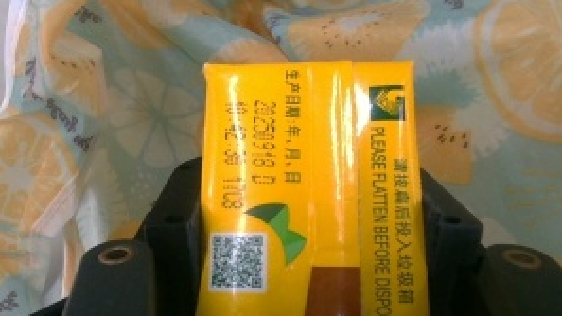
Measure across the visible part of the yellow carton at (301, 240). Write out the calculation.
Physical size ≈ 4.5 cm
Edges: (204, 240), (422, 242)
Apparent size = √((422 − 204)² + (242 − 240)²) = 218 px
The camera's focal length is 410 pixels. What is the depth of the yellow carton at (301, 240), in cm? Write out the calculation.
Distance = focal length × physical size ÷ apparent size = 410 × 4.5 ÷ 218 = 8.5 cm
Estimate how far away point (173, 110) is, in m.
0.146
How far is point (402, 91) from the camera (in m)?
0.091
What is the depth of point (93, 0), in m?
0.114
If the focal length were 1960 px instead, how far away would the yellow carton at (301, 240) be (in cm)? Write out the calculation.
Distance = focal length × physical size ÷ apparent size = 1960 × 4.5 ÷ 218 = 40.5 cm
